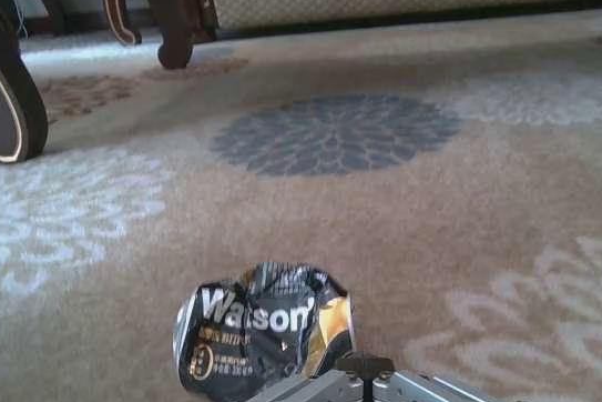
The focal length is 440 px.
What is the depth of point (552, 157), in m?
0.503
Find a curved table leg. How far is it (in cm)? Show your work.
Position in the image: (174, 51)
Edges: (160, 32), (190, 26)
Size in the image = √((190 − 160)² + (32 − 26)²) = 31 px
Actual size ≈ 8.0 cm
Distance from the camera = focal length × actual size ÷ size in the image = 440 × 8.0 ÷ 31 = 113.5 cm
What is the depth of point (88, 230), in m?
0.449
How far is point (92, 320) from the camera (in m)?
0.327
